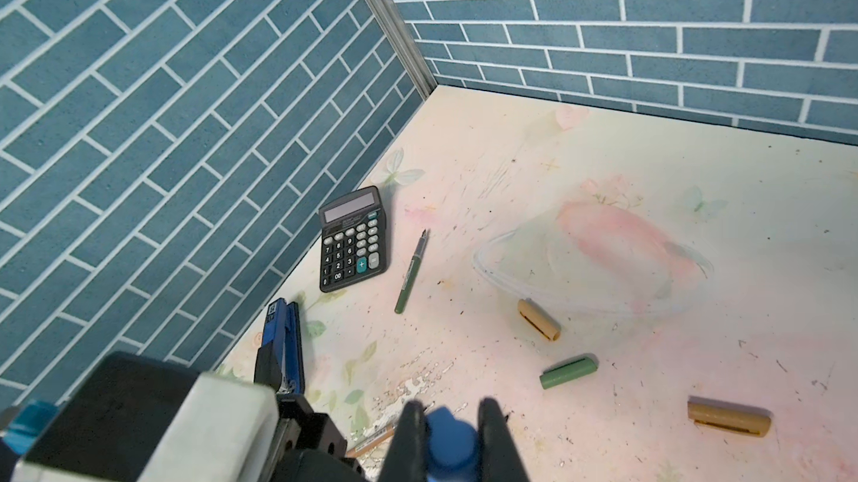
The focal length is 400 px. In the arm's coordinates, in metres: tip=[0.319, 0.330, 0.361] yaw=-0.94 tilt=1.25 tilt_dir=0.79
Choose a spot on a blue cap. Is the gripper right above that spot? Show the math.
Blue cap: pixel (454, 454)
Where the gripper would land: below the image
Error right in the image ≈ 0.008 m
Error up in the image ≈ -0.008 m (as if seen from straight overhead; perspective puts the point's pixel above the landing spot)
Image right, in the arm's axes = (cos(yaw), sin(yaw)) = (cos(-0.94), sin(-0.94)) = (0.590, -0.808)
Image up, in the arm's axes = (-sin(yaw), cos(yaw)) = (0.808, 0.590)
Move = error right × image right + error up × image up = 0.008 × (0.590, -0.808) + (-0.008) × (0.808, 0.590) = (-0.002, -0.011) m
Target = tip + move = (0.319, 0.330) + (-0.002, -0.011) = (0.317, 0.319) m
Distance to move = √((-0.002)² + (-0.011)²) = 0.011 m
Lined up (within 0.02 m)? 0.011 < 0.02, so yes
